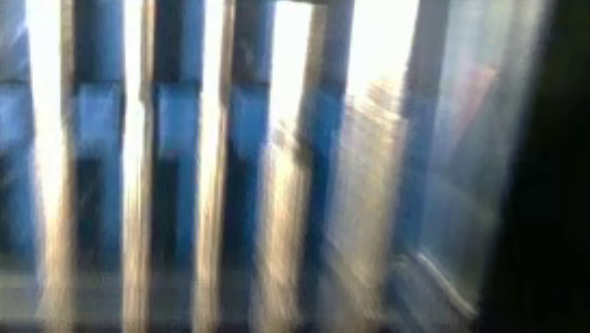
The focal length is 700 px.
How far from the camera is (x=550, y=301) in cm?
13.9

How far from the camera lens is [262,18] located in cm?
9.7

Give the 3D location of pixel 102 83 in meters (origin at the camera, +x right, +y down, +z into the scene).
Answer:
(-0.026, -0.011, 0.094)

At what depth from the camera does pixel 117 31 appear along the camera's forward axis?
9.3 cm

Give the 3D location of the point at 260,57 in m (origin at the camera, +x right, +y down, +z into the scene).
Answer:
(-0.005, -0.015, 0.098)

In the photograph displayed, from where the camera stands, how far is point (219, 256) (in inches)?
4.03

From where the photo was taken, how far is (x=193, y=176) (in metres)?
0.10

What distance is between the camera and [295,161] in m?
0.10

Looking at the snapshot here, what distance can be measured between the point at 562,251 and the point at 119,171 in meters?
0.09

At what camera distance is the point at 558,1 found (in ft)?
0.42

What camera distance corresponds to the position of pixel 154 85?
96 mm

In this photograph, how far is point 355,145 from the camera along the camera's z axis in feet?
0.34

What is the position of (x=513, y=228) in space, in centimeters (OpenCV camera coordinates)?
(3.8, 1.1, 13.5)
